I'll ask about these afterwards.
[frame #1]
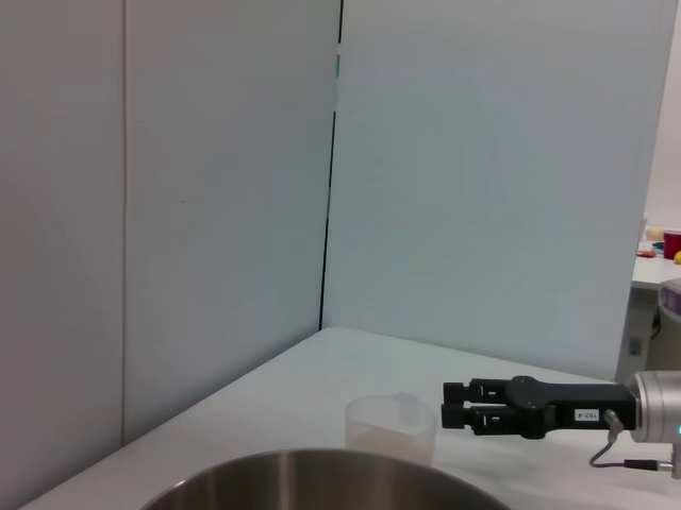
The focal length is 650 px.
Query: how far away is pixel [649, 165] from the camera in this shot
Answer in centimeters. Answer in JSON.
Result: {"value_cm": 76.7}
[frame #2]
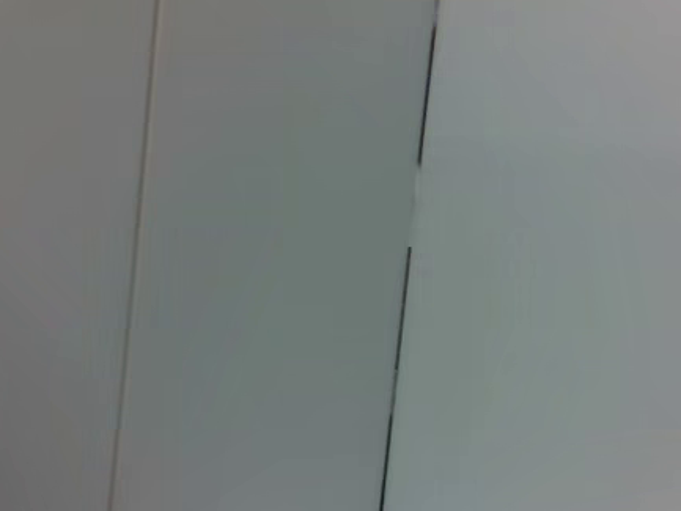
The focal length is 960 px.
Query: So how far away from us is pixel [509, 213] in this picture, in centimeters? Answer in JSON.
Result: {"value_cm": 89.7}
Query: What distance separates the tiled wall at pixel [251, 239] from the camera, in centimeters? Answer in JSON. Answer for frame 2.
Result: {"value_cm": 69.1}
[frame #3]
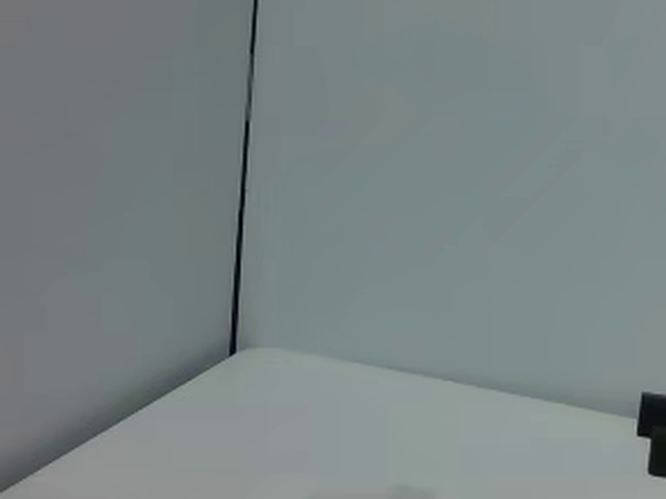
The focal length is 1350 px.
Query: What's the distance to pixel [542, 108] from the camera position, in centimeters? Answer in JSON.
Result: {"value_cm": 85.0}
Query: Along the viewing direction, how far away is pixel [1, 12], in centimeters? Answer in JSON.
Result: {"value_cm": 63.6}
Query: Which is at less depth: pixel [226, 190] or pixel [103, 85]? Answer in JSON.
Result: {"value": "pixel [103, 85]"}
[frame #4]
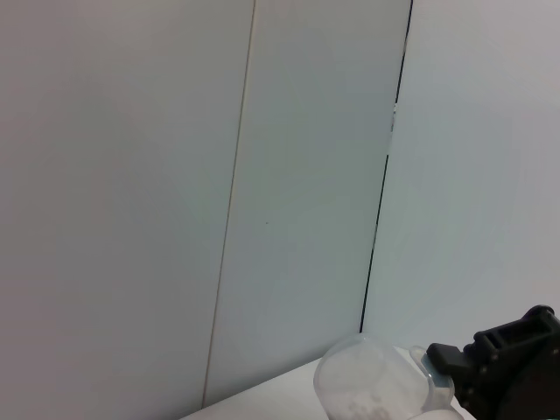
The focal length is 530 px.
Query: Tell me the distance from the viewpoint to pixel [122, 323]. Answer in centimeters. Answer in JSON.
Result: {"value_cm": 50.3}
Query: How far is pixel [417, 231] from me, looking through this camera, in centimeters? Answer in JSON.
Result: {"value_cm": 89.9}
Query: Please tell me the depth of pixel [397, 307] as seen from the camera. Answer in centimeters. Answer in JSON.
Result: {"value_cm": 92.1}
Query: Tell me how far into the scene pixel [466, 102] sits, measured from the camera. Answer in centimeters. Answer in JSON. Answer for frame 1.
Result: {"value_cm": 82.4}
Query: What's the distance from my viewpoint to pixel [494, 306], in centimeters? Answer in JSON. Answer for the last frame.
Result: {"value_cm": 83.9}
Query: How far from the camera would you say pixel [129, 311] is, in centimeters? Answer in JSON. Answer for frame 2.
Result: {"value_cm": 57.7}
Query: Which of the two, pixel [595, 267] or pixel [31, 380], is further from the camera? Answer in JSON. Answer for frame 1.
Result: {"value": "pixel [595, 267]"}
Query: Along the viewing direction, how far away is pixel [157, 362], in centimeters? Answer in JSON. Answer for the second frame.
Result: {"value_cm": 60.5}
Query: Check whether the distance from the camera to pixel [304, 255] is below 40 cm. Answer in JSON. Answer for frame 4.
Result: {"value": false}
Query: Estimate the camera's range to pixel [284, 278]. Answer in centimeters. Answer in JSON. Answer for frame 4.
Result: {"value_cm": 72.0}
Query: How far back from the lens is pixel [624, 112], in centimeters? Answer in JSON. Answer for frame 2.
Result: {"value_cm": 86.0}
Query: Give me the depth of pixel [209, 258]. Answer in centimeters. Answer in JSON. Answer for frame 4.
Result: {"value_cm": 58.9}
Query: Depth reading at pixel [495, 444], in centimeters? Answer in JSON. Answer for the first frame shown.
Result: {"value_cm": 62.4}
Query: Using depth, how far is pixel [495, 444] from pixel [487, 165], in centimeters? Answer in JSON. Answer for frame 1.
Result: {"value_cm": 36.2}
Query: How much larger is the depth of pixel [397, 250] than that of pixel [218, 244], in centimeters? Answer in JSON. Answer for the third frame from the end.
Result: {"value_cm": 25.5}
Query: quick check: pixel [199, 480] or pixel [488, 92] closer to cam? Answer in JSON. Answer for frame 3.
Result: {"value": "pixel [199, 480]"}
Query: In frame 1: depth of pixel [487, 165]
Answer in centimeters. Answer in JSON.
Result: {"value_cm": 82.9}
